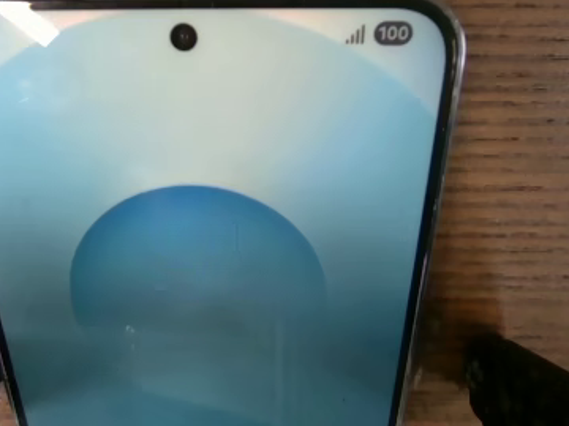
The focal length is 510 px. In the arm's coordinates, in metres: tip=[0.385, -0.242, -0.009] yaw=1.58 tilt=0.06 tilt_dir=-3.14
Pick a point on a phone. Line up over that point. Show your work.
Phone: pixel (214, 243)
Where the gripper would land: (239, 362)
Error right in the picture ≈ -0.004 m
Error up in the picture ≈ 0.028 m
Picture right, in the arm's axes = (cos(yaw), sin(yaw)) = (cos(1.58), sin(1.58)) = (-0.009, 1.000)
Picture up, in the arm's axes = (-sin(yaw), cos(yaw)) = (-1.000, -0.009)
Move = error right · picture right + error up · picture up = -0.004 · (-0.009, 1.000) + 0.028 · (-1.000, -0.009) = (-0.028, -0.004) m
Target = tip + move = (0.385, -0.242) + (-0.028, -0.004) = (0.357, -0.246) m
Length of the move = √((-0.028)² + (-0.004)²) = 0.028 m
Lined up before the move (within 0.02 m)? 0.028 ≥ 0.02, so no
